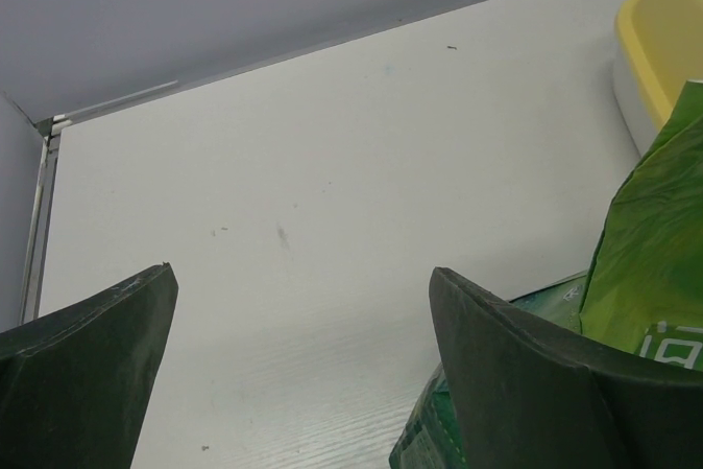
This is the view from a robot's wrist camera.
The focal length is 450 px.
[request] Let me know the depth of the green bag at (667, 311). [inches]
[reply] 7.2in
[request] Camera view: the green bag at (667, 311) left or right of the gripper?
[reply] right
